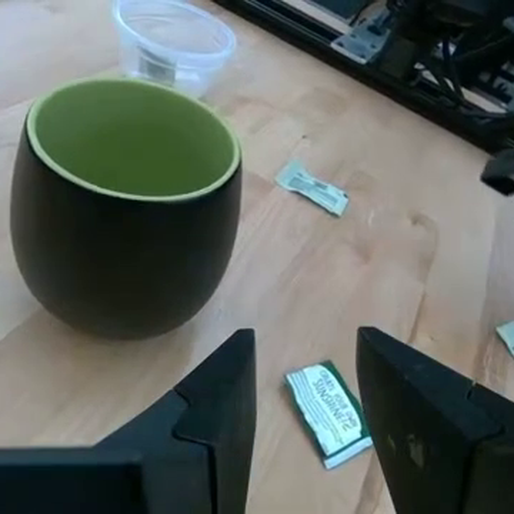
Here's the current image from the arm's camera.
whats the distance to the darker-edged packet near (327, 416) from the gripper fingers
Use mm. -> Something like 153 mm.
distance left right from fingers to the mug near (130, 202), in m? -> Roughly 0.057 m to the left.
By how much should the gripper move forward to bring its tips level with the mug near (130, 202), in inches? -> I'd say 2.5 in.
